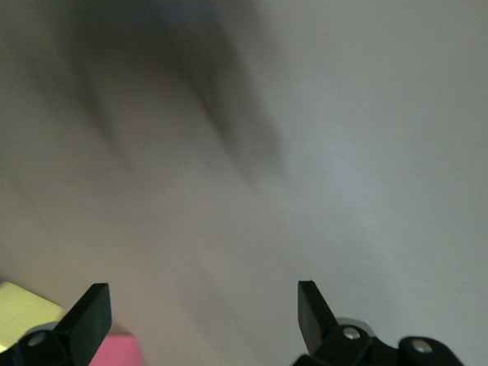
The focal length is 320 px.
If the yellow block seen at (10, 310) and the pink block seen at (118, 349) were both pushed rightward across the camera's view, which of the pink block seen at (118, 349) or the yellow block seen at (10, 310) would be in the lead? the pink block
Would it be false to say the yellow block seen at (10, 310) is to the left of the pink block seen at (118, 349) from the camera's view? no
